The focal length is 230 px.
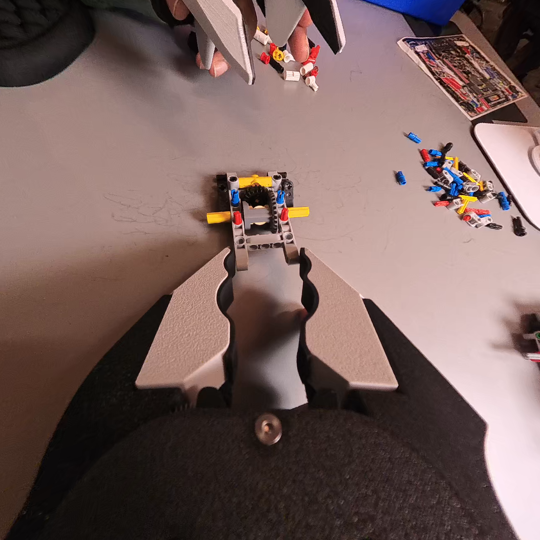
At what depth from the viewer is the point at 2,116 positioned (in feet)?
0.515

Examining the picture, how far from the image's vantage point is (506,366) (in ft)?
0.603

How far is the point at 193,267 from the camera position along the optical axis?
152 millimetres

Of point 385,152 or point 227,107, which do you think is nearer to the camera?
point 227,107

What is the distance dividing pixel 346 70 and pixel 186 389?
37.4 centimetres

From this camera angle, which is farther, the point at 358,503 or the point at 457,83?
the point at 457,83

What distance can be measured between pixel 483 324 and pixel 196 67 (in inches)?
13.88

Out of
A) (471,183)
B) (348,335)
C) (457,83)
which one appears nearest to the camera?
(348,335)

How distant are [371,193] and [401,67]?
24.9 cm

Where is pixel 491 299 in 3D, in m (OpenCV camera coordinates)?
(0.201, 0.027, 0.205)

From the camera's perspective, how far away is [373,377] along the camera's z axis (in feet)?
0.209

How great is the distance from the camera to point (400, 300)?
18.2cm

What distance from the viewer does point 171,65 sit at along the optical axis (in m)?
0.212

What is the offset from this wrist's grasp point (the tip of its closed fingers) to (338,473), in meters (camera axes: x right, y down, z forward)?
(0.013, 0.053, -0.109)

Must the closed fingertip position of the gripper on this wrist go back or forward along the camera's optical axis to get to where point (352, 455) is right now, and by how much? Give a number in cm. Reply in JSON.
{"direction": "back", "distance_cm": 10.7}

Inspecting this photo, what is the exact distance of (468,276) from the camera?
0.209 metres

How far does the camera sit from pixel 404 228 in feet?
0.692

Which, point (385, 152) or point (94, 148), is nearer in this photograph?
point (94, 148)

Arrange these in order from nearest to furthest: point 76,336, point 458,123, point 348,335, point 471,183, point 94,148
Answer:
point 348,335
point 76,336
point 94,148
point 471,183
point 458,123

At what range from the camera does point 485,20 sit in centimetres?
237.7

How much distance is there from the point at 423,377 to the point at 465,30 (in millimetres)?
677

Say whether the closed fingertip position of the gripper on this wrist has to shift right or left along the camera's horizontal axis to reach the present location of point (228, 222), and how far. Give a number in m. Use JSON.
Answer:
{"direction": "left", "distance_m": 0.029}

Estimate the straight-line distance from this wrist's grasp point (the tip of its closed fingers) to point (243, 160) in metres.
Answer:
0.092

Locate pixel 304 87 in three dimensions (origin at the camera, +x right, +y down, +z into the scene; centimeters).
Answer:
(3.8, -20.1, 24.9)

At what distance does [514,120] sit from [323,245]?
1.367 feet

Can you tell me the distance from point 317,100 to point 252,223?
18.8 cm

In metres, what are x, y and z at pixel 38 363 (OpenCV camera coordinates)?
(-0.119, 0.048, 0.116)
